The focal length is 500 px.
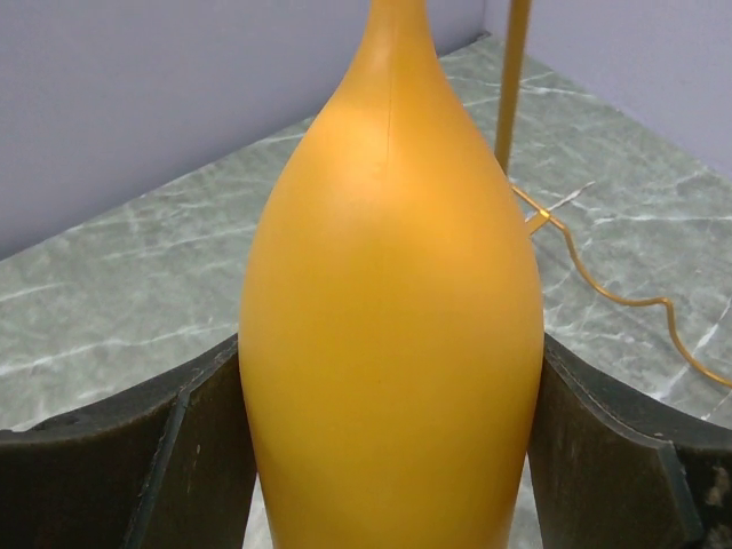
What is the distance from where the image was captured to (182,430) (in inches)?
3.48

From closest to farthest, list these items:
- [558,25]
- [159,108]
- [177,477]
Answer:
[177,477], [159,108], [558,25]

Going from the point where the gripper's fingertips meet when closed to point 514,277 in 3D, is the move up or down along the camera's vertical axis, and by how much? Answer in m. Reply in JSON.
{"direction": "up", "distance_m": 0.017}

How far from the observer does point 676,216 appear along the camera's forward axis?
46.8 cm

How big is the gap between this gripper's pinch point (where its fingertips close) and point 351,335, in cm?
6.4

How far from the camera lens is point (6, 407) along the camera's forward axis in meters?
0.42

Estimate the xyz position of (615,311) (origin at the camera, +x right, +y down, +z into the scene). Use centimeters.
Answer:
(21.9, 3.3, 41.4)

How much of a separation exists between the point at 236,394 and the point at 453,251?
5.9cm

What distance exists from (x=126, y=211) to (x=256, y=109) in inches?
6.99

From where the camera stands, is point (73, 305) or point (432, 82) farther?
point (73, 305)

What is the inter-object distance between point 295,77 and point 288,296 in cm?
54.3

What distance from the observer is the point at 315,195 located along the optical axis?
9.2 cm

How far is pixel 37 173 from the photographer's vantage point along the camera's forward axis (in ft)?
1.64

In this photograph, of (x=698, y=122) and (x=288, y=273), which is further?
(x=698, y=122)

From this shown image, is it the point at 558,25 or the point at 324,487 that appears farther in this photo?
the point at 558,25

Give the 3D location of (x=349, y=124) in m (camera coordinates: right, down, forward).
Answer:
(-0.003, -0.028, 0.094)

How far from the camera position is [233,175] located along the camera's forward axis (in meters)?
0.55

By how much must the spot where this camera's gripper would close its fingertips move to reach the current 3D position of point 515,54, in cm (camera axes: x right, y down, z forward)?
(6.6, -13.0, 9.5)

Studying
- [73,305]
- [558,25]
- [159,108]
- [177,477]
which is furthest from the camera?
[558,25]

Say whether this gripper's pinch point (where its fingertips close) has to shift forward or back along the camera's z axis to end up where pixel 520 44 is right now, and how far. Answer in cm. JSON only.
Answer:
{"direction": "forward", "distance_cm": 9.0}

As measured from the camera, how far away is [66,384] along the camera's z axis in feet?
1.40

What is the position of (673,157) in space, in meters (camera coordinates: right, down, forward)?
(0.340, -0.130, 0.514)

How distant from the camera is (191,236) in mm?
508

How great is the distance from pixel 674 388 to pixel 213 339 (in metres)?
0.38

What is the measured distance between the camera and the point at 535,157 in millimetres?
531

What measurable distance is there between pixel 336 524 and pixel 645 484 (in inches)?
2.34

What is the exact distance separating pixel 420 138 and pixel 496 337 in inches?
1.55
